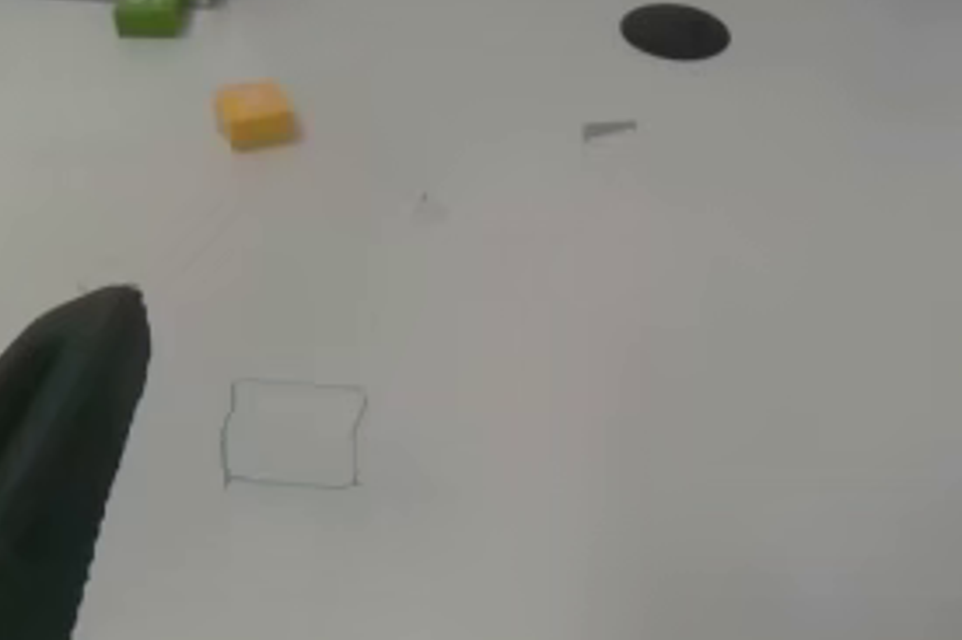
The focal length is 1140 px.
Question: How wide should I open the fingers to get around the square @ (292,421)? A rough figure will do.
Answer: Somewhere near 5 centimeters.

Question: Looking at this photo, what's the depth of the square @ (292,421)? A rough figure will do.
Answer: 41 centimeters, roughly.

